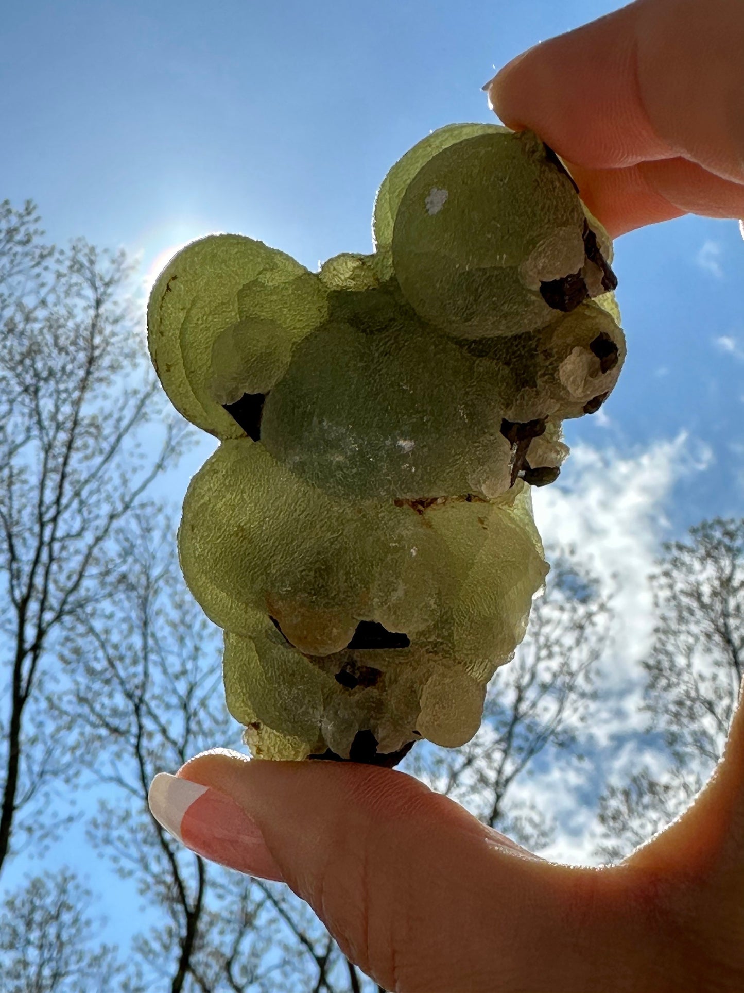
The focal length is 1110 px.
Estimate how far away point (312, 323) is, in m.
0.120
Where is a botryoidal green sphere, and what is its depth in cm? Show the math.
Location: (386, 442)
Edge pixels: (292, 755), (485, 124)
Span in the image = √((485 - 292)² + (755 - 124)²) = 660 px
Real span ≈ 7.0 cm
Depth = focal length × real span / span in the image = 1110 × 7.0 / 660 = 11.8 cm
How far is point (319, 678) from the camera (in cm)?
12.3
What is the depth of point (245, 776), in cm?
12.8
